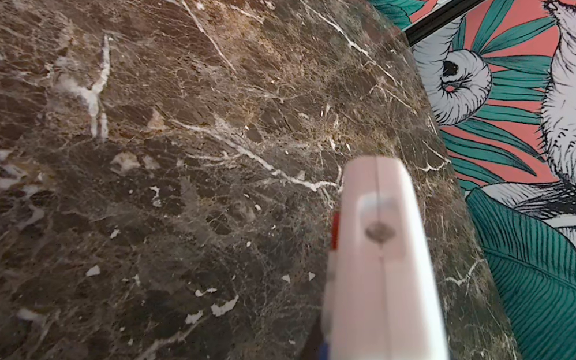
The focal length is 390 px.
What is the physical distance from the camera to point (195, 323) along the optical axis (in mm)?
259

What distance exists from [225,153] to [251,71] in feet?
0.309

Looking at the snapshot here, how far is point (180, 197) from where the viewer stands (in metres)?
0.278

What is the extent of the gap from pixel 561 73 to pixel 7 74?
2.610ft

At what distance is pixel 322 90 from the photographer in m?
0.454

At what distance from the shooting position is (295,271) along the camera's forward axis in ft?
1.079

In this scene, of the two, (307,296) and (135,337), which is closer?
(135,337)

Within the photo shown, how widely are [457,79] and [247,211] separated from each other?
2.189ft

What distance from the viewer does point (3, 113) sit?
0.736ft

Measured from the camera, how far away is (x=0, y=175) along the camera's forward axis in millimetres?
216

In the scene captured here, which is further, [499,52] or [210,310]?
[499,52]

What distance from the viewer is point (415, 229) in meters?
0.064

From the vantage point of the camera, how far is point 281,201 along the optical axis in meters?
0.344

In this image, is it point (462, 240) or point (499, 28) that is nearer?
point (462, 240)

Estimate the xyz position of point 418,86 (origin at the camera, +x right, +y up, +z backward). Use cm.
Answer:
(26.3, 17.5, -73.6)

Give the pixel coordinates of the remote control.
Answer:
[381,314]

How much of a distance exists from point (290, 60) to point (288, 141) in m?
0.100

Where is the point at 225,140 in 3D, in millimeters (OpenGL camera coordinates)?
(-46, 31, -321)
